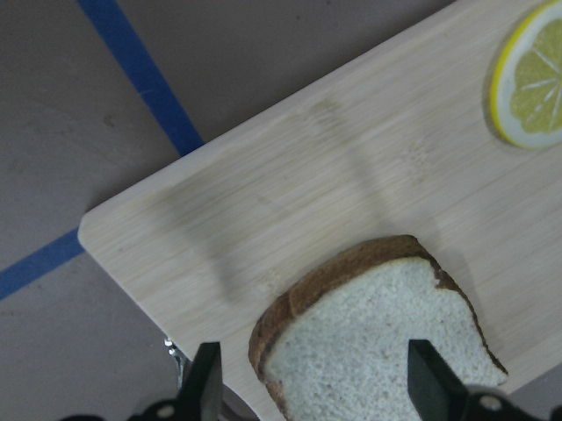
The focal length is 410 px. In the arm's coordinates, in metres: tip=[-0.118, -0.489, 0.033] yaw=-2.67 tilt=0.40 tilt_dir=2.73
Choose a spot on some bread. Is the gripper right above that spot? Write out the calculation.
Bread: pixel (328, 344)
Where the gripper would land: (302, 335)
Offset right in the picture ≈ 0.013 m
Offset up in the picture ≈ -0.009 m
Picture right, in the arm's axes = (cos(yaw), sin(yaw)) = (cos(-2.67), sin(-2.67)) = (-0.891, -0.454)
Picture up, in the arm's axes = (-sin(yaw), cos(yaw)) = (0.454, -0.891)
Move = offset right × picture right + offset up × picture up = 0.013 × (-0.891, -0.454) + (-0.009) × (0.454, -0.891) = (-0.016, 0.002) m
Target = tip + move = (-0.118, -0.489) + (-0.016, 0.002) = (-0.134, -0.487) m
Distance to move = √((-0.016)² + 0.002²) = 0.016 m
Lined up (within 0.02 m)? 0.016 < 0.02, so yes
